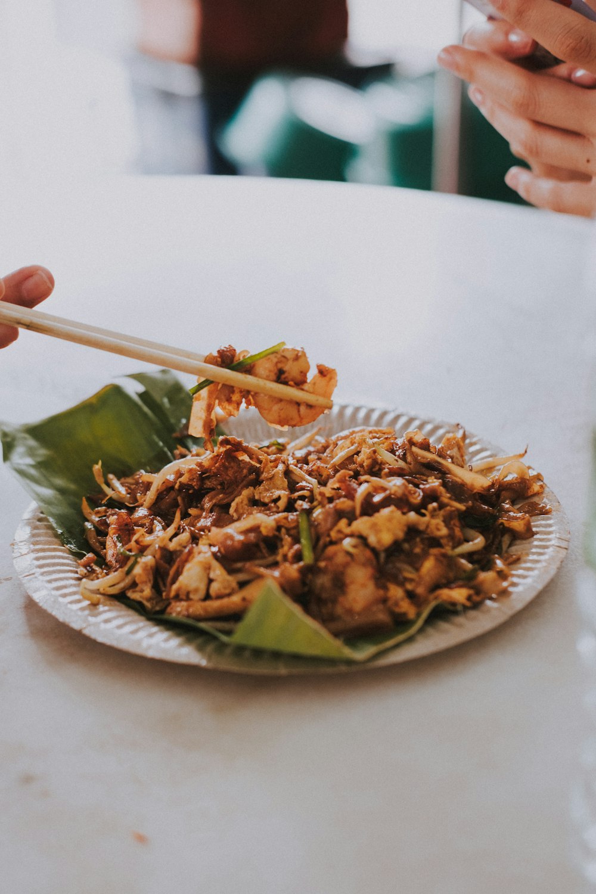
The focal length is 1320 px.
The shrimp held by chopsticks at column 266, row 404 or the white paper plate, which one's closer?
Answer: the white paper plate
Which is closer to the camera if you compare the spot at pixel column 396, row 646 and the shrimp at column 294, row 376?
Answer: the spot at pixel column 396, row 646
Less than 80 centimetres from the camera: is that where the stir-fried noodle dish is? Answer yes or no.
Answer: yes
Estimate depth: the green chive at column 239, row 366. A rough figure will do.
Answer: 56 centimetres
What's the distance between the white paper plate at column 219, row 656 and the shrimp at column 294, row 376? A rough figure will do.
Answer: 15 centimetres
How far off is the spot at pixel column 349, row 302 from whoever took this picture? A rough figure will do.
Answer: 84 centimetres
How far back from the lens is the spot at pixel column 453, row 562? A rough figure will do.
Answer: 51 centimetres
